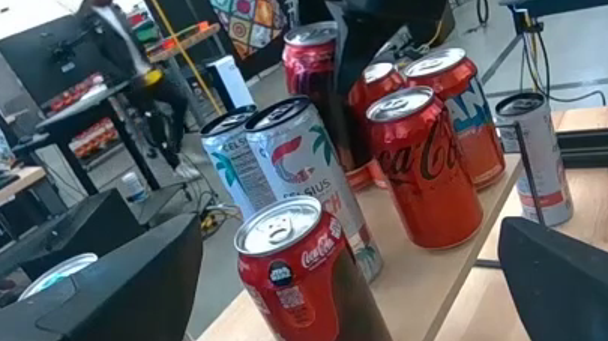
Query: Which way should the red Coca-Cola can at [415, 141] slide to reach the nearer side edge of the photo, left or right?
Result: Right.
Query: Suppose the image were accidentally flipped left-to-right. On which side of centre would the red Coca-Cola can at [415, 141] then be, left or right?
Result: Left.
